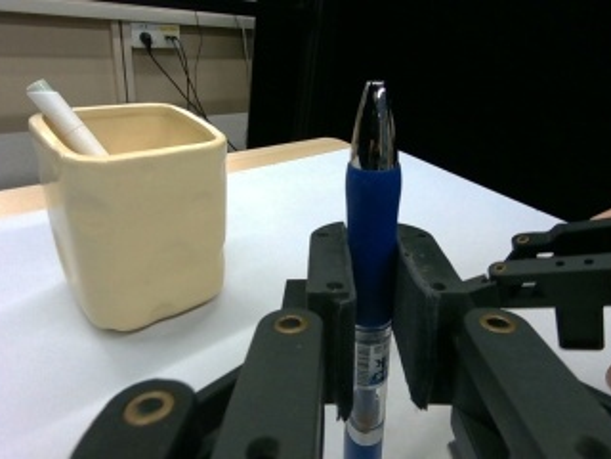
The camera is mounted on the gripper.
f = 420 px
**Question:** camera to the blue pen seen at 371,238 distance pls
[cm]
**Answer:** ~9.3 centimeters

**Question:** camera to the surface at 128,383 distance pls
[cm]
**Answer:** ~22.3 centimeters

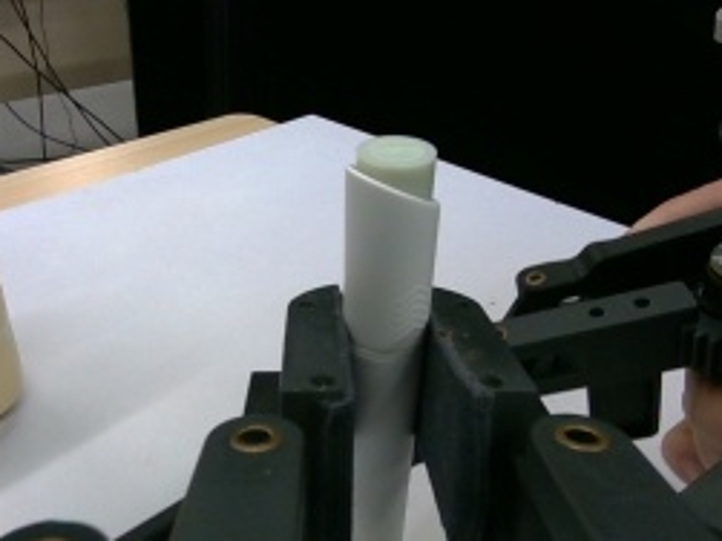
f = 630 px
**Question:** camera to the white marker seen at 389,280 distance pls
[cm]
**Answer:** ~8.8 centimeters

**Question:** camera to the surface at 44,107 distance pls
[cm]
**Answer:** ~169.6 centimeters

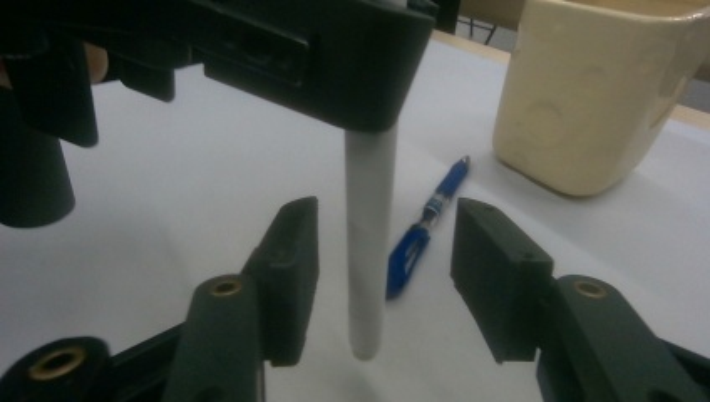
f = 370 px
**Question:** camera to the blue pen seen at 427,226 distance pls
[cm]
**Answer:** ~21.3 centimeters

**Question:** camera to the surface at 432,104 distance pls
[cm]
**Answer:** ~35.1 centimeters

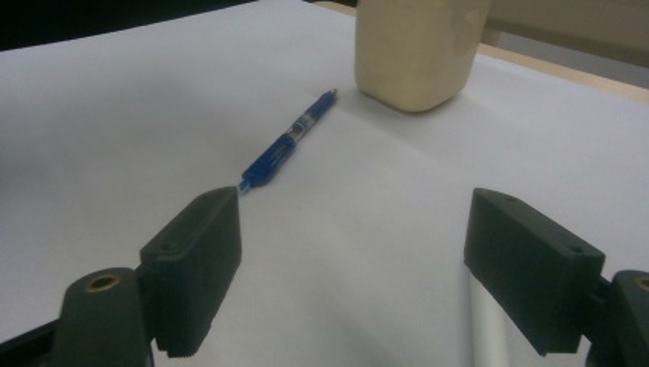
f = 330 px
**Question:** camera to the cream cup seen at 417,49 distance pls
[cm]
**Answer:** ~24.0 centimeters

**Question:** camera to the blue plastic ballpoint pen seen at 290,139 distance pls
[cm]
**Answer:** ~24.3 centimeters

